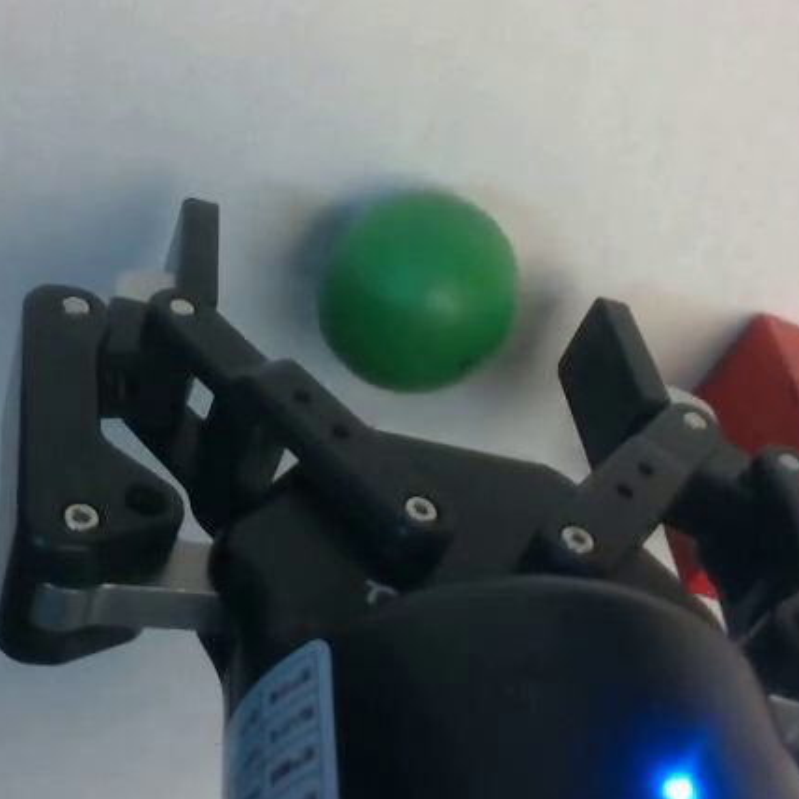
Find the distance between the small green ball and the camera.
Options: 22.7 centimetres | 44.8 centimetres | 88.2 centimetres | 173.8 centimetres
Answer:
22.7 centimetres
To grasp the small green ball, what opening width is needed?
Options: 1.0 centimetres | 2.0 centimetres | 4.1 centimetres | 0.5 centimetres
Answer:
4.1 centimetres
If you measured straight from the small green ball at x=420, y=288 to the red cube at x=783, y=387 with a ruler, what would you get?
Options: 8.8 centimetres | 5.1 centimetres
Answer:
8.8 centimetres
